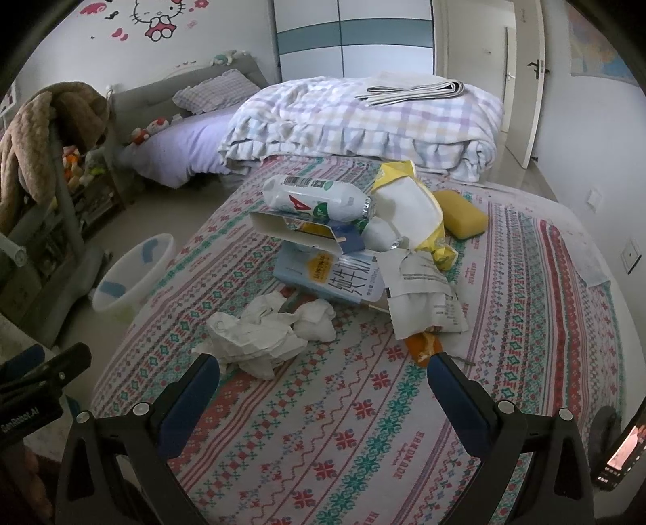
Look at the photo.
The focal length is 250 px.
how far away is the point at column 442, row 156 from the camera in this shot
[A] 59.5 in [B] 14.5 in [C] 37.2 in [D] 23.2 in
B
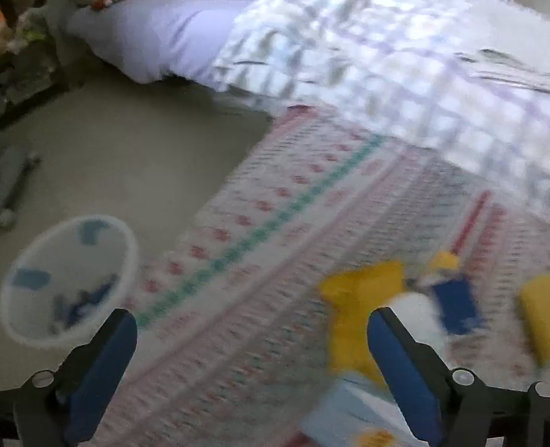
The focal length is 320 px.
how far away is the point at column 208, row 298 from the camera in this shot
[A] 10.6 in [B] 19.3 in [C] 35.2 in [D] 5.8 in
A
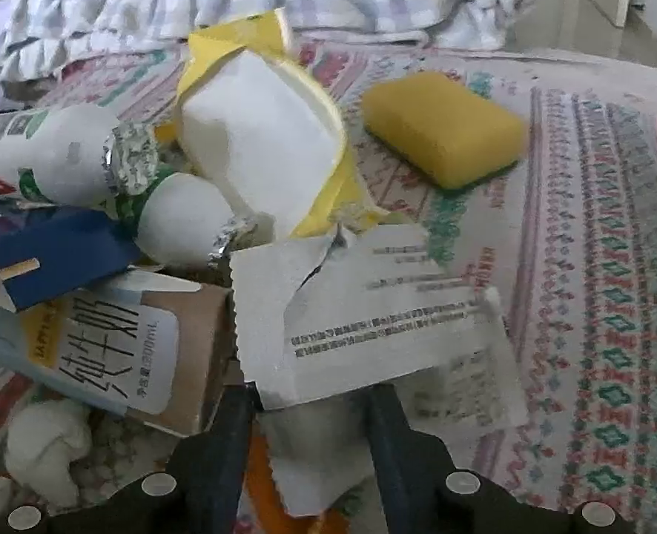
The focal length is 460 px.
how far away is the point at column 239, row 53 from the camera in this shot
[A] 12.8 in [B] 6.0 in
B
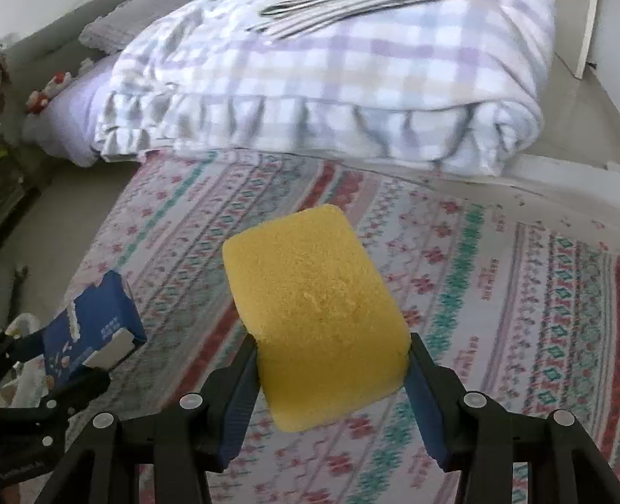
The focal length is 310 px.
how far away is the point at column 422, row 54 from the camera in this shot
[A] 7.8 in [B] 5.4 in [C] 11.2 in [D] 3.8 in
A
